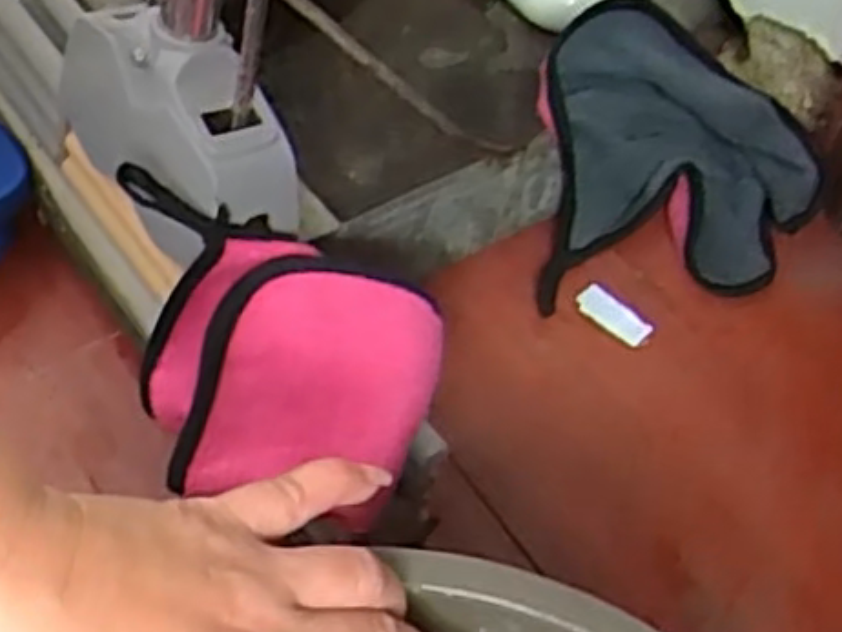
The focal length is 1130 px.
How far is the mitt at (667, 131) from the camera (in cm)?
61.8
